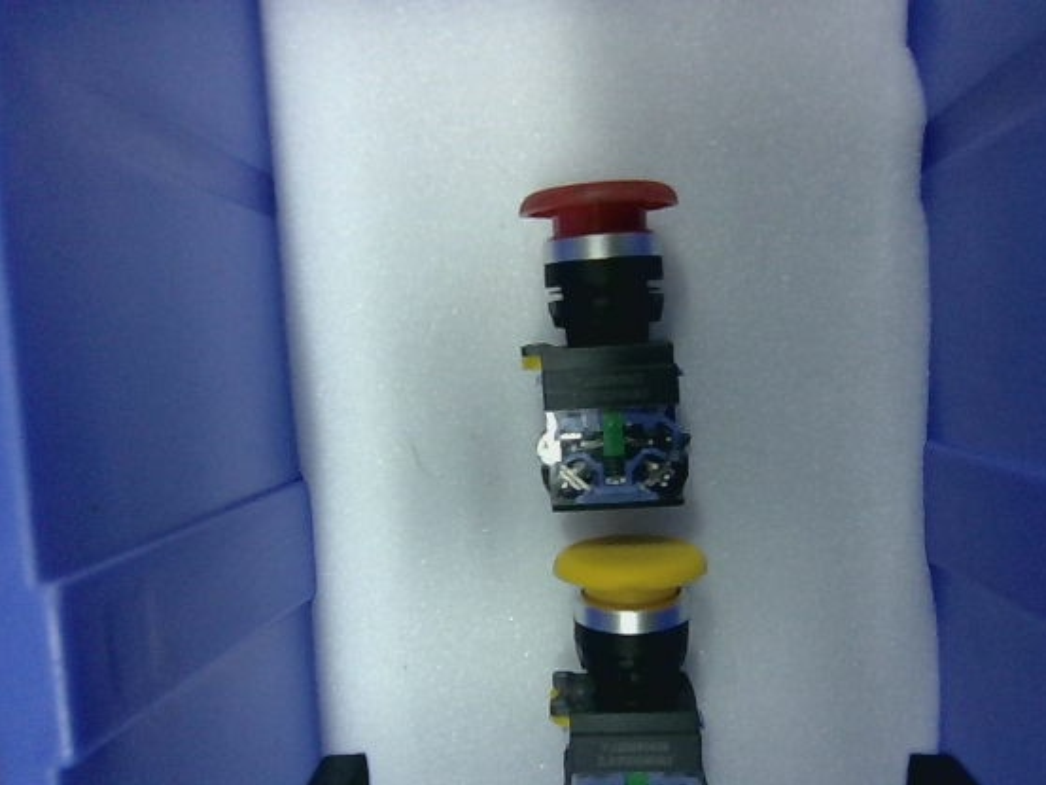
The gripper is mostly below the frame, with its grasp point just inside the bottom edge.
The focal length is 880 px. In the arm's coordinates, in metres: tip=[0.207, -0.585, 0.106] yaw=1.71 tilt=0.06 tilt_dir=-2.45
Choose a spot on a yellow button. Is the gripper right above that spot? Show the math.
Yellow button: at (625, 572)
Spot straight below the gripper: (638, 675)
Gap right in the picture ≈ -0.002 m
Gap up in the picture ≈ 0.026 m
Picture right, in the arm's axes = (cos(yaw), sin(yaw)) = (cos(1.71), sin(1.71)) = (-0.139, 0.990)
Picture up, in the arm's axes = (-sin(yaw), cos(yaw)) = (-0.990, -0.139)
Move = gap right × picture right + gap up × picture up = -0.002 × (-0.139, 0.990) + 0.026 × (-0.990, -0.139) = (-0.025, -0.006) m
New position = tip + move = (0.207, -0.585) + (-0.025, -0.006) = (0.182, -0.591) m
Distance to move = √((-0.025)² + (-0.006)²) = 0.026 m
Lined up (within 0.02 m)? 0.026 ≥ 0.02, so no
